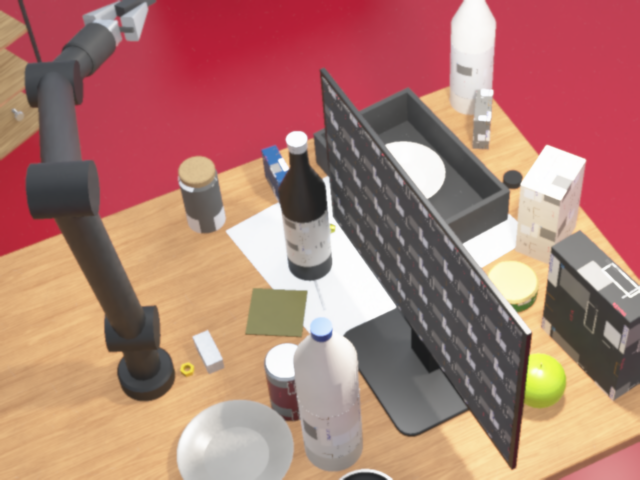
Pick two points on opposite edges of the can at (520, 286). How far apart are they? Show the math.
Actual size ≈ 8.5 cm
Edge pixels: (502, 262), (533, 302)
Apparent size = √((533 − 502)² + (302 − 262)²) = 51 px
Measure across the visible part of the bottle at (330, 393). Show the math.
Actual size ≈ 8.7 cm
Edge pixels: (297, 397), (359, 391)
Apparent size = √((359 − 297)² + (397 − 391)²) = 62 px
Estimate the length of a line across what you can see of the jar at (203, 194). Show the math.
Actual size ≈ 6.3 cm
Edge pixels: (183, 198), (220, 191)
Apparent size = √((220 − 183)² + (198 − 191)²) = 38 px
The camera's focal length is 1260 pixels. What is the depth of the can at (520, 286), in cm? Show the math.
Depth = focal length × actual size / apparent size = 1260 × 8.5 / 51 = 210.0 cm
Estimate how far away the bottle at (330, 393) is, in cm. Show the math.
Depth = focal length × actual size / apparent size = 1260 × 8.7 / 62 = 176.8 cm
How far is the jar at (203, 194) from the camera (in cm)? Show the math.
Depth = focal length × actual size / apparent size = 1260 × 6.3 / 38 = 208.9 cm
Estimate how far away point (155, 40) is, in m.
3.54
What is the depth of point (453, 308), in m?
1.69
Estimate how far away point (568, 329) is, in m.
1.93
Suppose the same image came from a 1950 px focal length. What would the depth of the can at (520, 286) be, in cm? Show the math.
Depth = focal length × actual size / apparent size = 1950 × 8.5 / 51 = 325.0 cm
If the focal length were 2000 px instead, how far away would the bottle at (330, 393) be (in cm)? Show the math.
Depth = focal length × actual size / apparent size = 2000 × 8.7 / 62 = 280.6 cm
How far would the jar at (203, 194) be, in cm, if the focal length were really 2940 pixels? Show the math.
Depth = focal length × actual size / apparent size = 2940 × 6.3 / 38 = 487.4 cm
